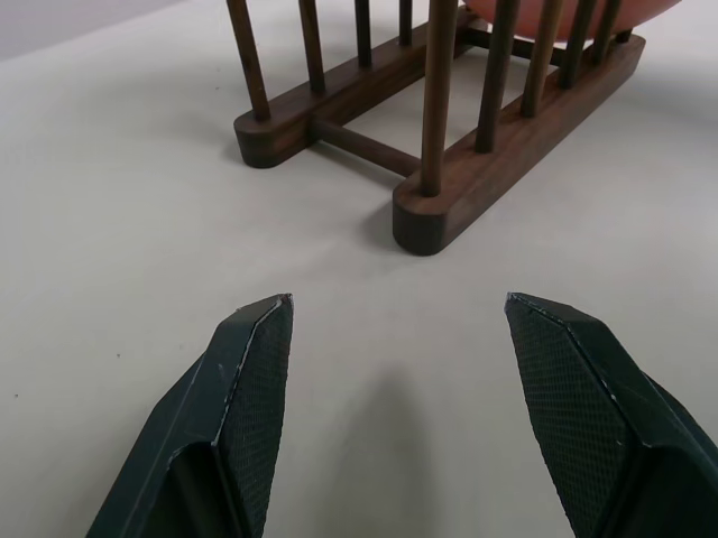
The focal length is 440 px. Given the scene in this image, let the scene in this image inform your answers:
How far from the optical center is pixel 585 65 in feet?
0.765

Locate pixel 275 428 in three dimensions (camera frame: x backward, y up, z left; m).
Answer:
(-0.086, -0.031, 0.016)

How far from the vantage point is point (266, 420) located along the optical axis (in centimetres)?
7.9

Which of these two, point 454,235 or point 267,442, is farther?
point 454,235

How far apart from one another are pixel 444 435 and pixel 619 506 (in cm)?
5.8

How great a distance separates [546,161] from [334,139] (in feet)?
0.333

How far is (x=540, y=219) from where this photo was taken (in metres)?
0.182

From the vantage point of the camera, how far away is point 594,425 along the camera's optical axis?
6.7 centimetres

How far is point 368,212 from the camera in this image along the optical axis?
0.190 metres

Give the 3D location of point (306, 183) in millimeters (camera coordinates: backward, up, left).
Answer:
(-206, 41, 24)

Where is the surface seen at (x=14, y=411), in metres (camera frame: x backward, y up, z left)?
(-0.130, -0.042, 0.103)

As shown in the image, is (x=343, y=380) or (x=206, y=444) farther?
(x=343, y=380)

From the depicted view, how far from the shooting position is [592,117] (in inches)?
9.30

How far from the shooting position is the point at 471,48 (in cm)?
30.2

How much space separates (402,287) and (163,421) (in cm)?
10.6

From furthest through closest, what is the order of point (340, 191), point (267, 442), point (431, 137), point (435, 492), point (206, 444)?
point (340, 191), point (431, 137), point (435, 492), point (267, 442), point (206, 444)

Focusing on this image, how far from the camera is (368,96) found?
24.8cm

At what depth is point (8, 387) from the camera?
136mm

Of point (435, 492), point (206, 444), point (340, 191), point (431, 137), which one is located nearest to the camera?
point (206, 444)

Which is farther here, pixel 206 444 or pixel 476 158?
pixel 476 158

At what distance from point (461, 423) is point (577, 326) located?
2.13 inches

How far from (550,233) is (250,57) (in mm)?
150
